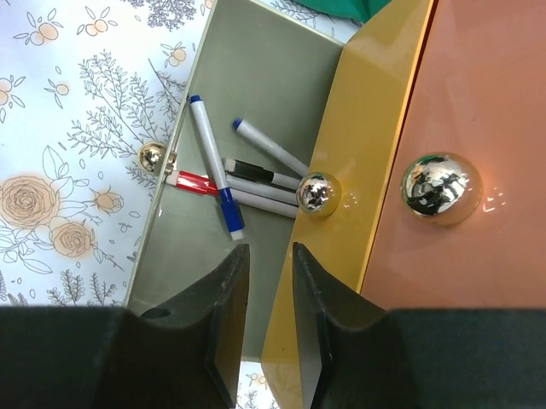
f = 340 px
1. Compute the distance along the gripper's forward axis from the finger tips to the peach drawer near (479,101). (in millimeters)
13 mm
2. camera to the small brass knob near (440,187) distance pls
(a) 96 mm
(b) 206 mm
a
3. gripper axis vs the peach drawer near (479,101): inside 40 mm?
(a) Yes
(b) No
b
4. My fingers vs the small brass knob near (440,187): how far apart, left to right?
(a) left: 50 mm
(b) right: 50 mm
b
